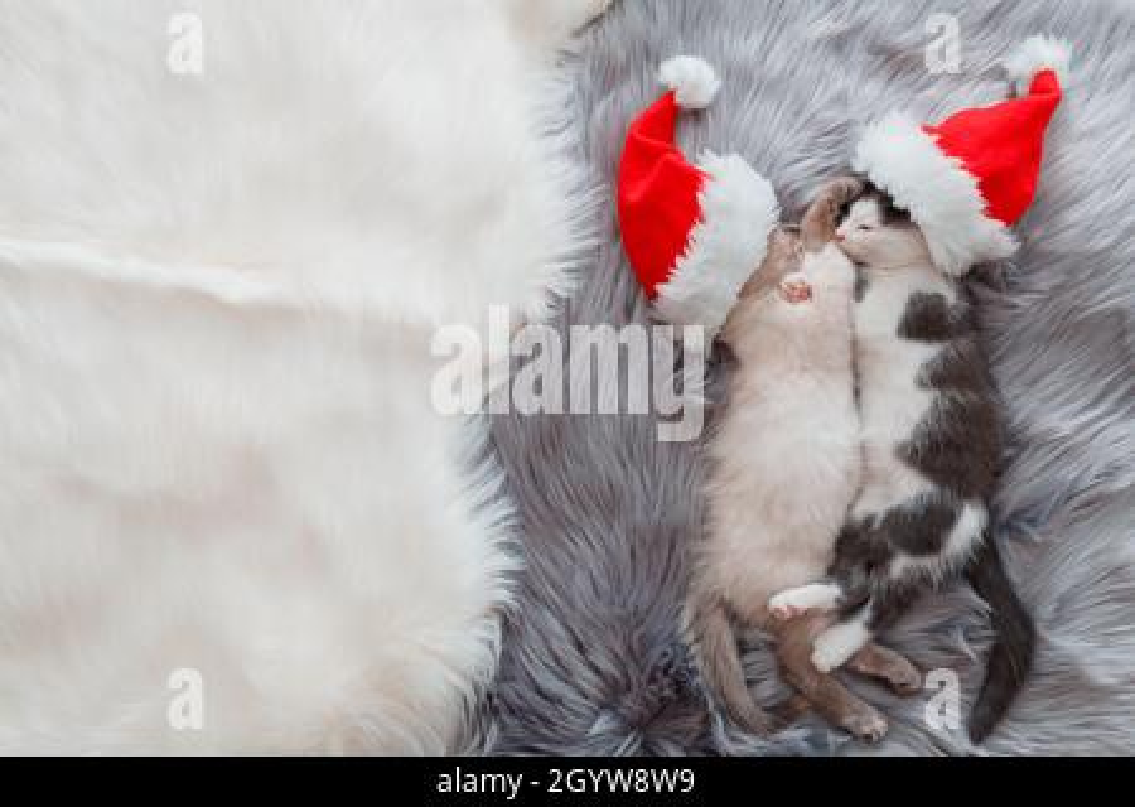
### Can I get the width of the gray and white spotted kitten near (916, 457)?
I'd estimate 2.6 inches.

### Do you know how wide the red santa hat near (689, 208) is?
Around 3.2 inches across.

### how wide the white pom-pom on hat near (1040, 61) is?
roughly 1.4 inches

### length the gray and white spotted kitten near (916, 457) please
About 11.0 inches, I think.

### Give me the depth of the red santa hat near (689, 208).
It's 33.8 inches away.

